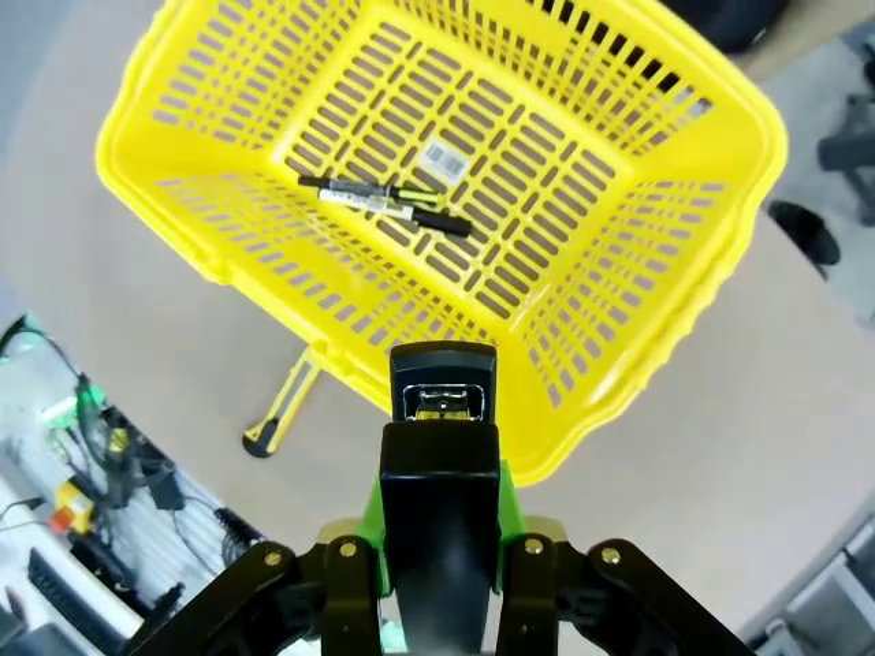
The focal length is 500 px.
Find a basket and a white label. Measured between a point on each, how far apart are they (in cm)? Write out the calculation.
Basket: at (192, 103), depth ≈ 29.1 cm
White label: at (443, 160), depth ≈ 40.1 cm
Difference in the image plane ≈ 17.8 cm
Depth difference = 40.1 − 29.1 = 11.0 cm
Total distance = √(difference in the image plane² + depth difference²) = √(17.8² + 11.0²) = 20.9 cm
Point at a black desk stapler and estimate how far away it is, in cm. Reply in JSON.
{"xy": [440, 513], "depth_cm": 10.3}
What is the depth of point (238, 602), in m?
0.081
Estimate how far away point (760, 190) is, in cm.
20.5
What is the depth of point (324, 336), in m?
0.258
